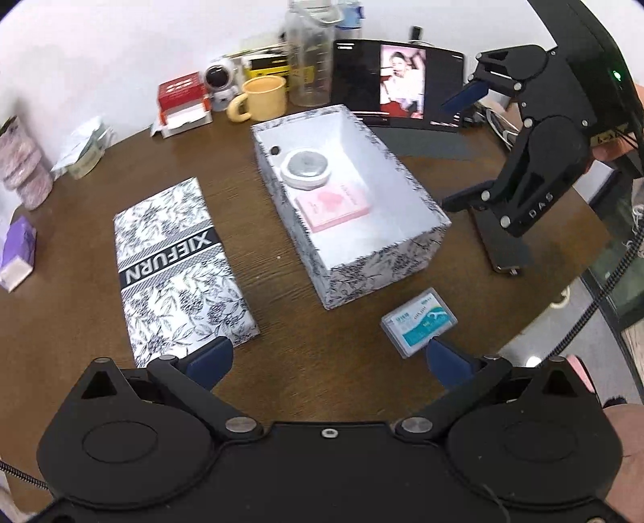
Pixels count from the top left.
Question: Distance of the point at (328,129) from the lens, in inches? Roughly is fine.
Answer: 18

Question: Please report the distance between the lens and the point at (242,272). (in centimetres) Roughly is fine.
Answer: 39

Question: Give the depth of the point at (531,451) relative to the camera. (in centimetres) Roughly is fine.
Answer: 4

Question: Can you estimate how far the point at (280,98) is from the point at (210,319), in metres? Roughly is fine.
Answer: 0.48

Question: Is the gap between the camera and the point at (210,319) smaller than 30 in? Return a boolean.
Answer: True

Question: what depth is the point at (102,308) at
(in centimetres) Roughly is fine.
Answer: 35

